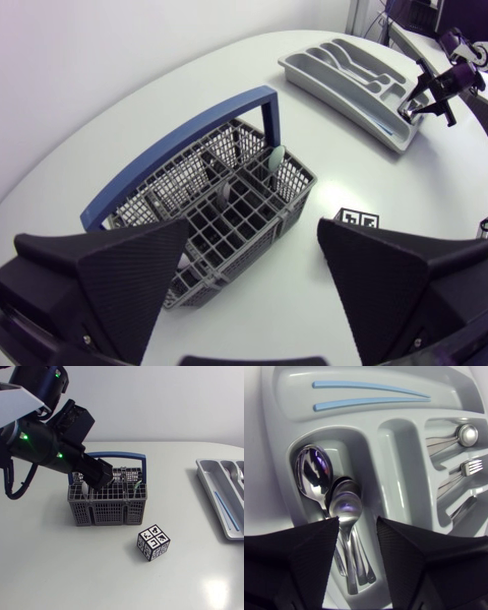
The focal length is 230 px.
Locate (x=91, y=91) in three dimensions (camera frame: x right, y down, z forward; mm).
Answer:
(-411, -235, 479)

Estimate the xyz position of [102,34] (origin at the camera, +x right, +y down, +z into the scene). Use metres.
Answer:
(-0.353, -0.352, 0.395)

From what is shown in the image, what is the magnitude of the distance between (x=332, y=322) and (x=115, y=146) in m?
0.535

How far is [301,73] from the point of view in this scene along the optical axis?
463mm

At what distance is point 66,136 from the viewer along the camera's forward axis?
0.503 m

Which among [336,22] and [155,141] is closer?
[155,141]

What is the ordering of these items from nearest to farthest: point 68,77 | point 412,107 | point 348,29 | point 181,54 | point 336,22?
point 68,77, point 412,107, point 181,54, point 348,29, point 336,22

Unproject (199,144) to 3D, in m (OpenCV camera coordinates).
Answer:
(-0.057, -0.048, 0.290)

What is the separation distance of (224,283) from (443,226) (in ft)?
1.338

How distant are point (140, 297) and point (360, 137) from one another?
0.477 metres

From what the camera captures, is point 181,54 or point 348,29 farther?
point 348,29

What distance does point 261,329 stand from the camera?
0.273 meters

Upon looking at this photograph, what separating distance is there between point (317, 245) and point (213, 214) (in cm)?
17.8

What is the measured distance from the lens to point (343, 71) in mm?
522

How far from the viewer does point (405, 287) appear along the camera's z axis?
46 millimetres

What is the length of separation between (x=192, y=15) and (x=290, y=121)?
43.3 cm

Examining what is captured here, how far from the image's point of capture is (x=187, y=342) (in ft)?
0.873

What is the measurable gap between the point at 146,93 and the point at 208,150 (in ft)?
1.328

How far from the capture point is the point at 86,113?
0.512 m

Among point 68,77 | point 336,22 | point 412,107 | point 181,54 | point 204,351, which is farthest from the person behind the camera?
point 336,22

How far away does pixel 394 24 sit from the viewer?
83.0 cm

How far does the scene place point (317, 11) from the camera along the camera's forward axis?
2.692 ft

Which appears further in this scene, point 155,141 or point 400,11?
point 400,11
